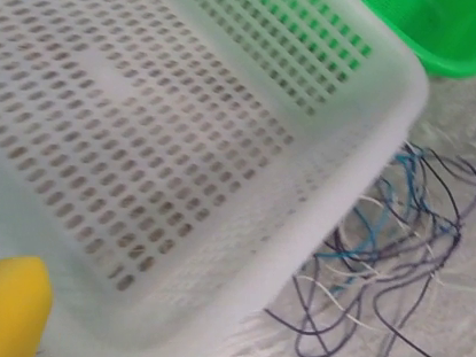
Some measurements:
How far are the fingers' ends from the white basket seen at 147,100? Estimated at 253 mm.
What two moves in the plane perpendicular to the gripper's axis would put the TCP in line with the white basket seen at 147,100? Move the gripper 90 mm left and 60 mm down.
